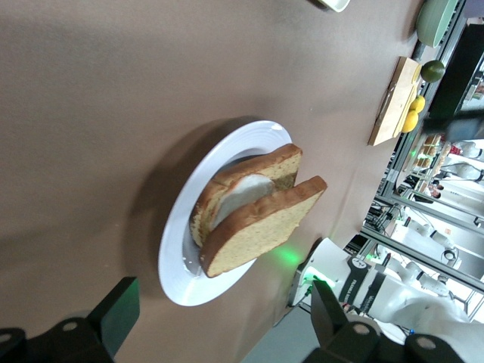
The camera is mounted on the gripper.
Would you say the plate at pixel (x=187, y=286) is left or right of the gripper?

left

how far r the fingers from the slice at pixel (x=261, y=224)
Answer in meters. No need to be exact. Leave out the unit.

0.12

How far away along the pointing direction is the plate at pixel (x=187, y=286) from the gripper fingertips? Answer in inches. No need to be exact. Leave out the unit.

5

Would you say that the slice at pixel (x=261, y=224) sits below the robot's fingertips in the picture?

no

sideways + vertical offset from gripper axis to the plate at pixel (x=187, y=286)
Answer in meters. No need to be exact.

left 0.05, then down 0.06

